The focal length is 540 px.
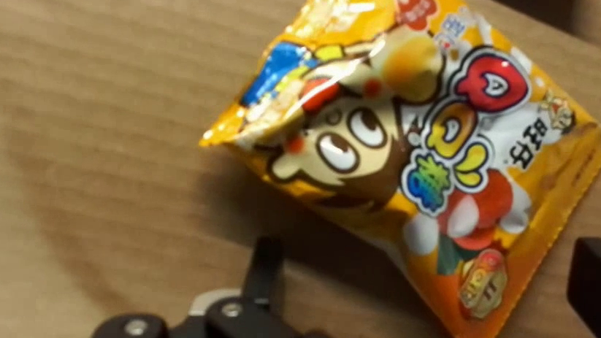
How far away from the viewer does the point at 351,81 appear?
0.466 ft

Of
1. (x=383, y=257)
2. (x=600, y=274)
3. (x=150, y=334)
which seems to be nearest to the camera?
(x=150, y=334)

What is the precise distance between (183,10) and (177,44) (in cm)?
1.1

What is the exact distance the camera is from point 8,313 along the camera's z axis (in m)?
0.150

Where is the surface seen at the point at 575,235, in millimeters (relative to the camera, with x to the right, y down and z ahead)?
(95, 23, 179)

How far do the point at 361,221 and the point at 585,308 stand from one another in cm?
6.9

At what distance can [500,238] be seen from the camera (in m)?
0.153

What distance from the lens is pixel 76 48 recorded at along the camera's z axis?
0.532 ft

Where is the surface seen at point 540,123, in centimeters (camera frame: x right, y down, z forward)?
(7.1, -1.3, 15.7)

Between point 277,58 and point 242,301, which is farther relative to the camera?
point 277,58

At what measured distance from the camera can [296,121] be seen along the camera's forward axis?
141 mm

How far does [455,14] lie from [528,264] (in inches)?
3.06

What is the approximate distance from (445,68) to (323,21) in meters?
0.036

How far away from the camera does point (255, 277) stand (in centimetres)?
13.1

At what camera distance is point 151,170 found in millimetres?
161

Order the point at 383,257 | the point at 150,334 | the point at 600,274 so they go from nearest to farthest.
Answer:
the point at 150,334
the point at 600,274
the point at 383,257

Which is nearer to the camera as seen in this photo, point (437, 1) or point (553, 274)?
point (437, 1)

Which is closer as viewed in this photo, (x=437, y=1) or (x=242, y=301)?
(x=242, y=301)

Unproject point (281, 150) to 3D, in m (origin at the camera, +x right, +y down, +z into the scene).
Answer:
(-0.005, -0.005, 0.141)

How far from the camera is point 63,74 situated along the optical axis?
161 millimetres

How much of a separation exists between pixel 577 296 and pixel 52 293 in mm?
151

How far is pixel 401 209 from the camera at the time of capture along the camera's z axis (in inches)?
5.73

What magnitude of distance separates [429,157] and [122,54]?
0.310 ft
